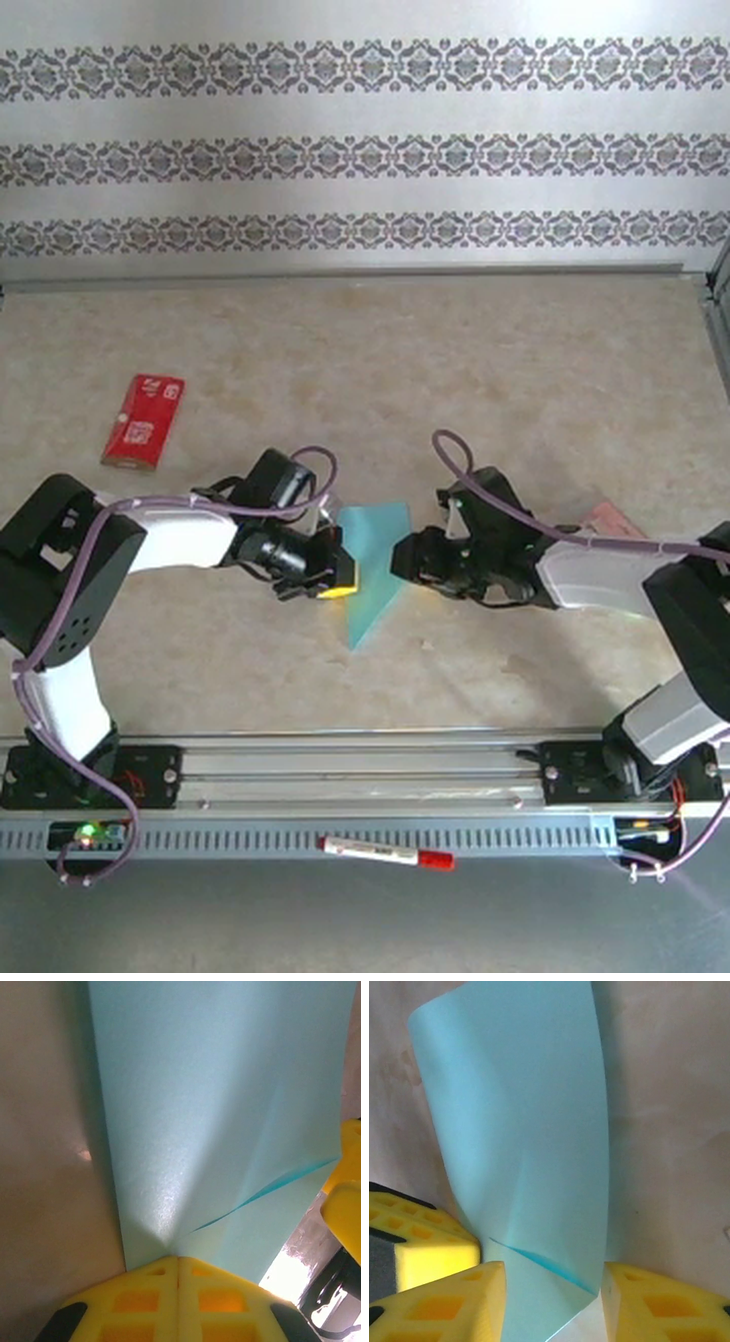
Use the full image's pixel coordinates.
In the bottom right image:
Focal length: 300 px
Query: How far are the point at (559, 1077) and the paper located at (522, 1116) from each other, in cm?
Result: 2.1 cm
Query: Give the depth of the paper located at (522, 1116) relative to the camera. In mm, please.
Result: 106 mm
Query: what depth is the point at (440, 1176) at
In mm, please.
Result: 160 mm
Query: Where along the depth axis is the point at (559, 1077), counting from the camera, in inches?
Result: 3.6 in
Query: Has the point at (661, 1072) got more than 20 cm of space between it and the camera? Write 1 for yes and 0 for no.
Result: 0
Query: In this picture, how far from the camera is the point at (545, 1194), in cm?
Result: 10.4 cm
